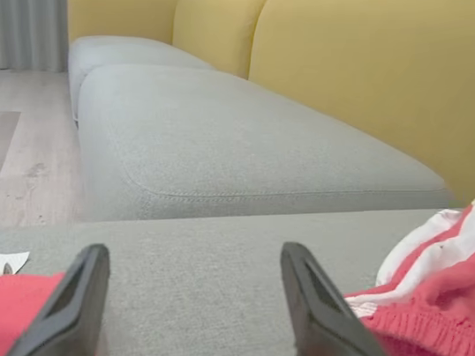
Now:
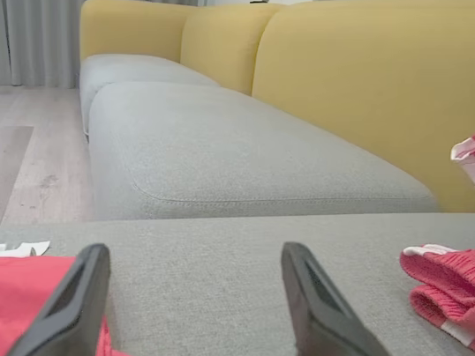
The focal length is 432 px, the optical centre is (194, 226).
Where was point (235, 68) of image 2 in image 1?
[231, 50]
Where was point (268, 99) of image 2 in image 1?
[267, 82]
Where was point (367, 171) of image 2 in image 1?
[380, 161]
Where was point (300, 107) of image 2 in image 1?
[301, 91]
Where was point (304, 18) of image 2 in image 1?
out of view
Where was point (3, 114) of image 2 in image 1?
out of view
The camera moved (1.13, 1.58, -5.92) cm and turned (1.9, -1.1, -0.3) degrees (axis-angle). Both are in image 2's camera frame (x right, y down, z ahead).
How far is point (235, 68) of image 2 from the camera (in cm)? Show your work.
Match in image 1: (231, 50)
Lens distortion: small
Without the rotation = (231, 50) rotated by (-1.9, 1.1, 0.3) degrees = (240, 66)
Parallax in x = 240 - 235 = 5 px, too small to triangulate
Depth by eye ~ 174.0 cm
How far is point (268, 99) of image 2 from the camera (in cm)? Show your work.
Match in image 1: (267, 82)
Lens distortion: small
Without the rotation = (267, 82) rotated by (-1.9, 1.1, 0.3) degrees = (275, 98)
Parallax in x = 275 - 268 = 7 px, too small to triangulate
Depth by eye ~ 150.7 cm
